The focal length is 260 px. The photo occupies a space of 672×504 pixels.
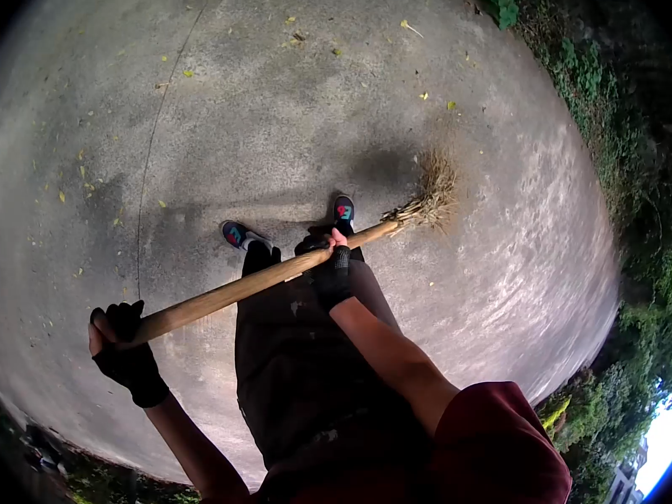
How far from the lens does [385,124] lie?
107.6cm

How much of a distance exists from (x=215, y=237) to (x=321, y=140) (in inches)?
24.71

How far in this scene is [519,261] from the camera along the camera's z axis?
1789mm

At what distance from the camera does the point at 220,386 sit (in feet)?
4.525

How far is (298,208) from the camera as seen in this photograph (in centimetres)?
111.8

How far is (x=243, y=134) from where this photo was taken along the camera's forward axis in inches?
36.86

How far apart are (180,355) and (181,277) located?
51.5cm

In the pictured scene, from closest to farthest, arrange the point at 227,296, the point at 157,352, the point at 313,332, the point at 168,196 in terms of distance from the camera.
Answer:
the point at 227,296, the point at 313,332, the point at 168,196, the point at 157,352

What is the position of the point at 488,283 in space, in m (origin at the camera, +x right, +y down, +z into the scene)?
(1.176, 0.248, 1.736)

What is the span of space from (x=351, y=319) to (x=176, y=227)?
37.49 inches

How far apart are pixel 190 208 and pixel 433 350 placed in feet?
6.212

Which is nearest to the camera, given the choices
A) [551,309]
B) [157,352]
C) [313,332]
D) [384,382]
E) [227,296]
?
[227,296]

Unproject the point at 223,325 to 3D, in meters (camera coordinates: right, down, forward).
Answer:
(-0.600, 0.395, 1.249)

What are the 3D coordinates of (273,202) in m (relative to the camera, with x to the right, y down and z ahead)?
(-0.268, -0.211, 1.079)

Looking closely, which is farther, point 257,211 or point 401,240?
point 401,240

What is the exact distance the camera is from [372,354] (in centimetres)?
39.3

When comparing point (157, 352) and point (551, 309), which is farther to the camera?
point (551, 309)

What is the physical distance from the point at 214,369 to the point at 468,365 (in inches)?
88.56

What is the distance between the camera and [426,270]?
4.856 ft

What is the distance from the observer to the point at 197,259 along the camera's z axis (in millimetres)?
1074

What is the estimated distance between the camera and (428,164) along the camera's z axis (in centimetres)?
95.3

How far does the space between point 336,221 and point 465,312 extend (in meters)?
1.333

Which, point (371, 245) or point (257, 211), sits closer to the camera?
point (257, 211)
